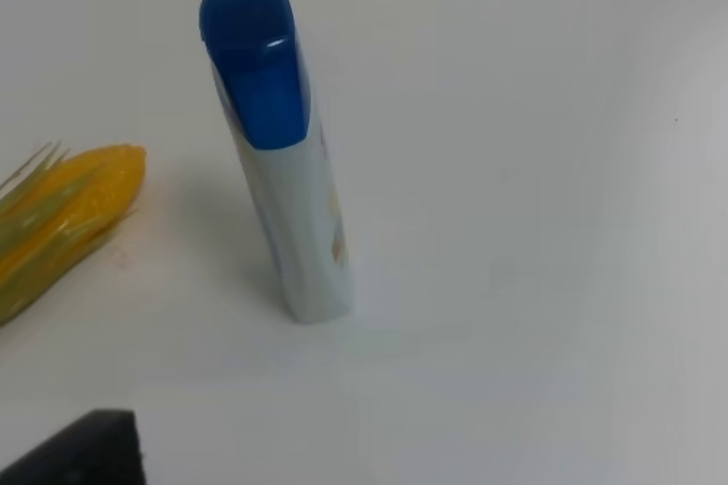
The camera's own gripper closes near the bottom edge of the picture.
Q1. Forward distance along the approach axis, fingertips to the bottle seen at (x=278, y=150)?
A1. I'd say 0.214 m.

Q2. how much to nudge the hand left or right for the bottle seen at (x=278, y=150)
A2. From here, 0.071 m to the left.

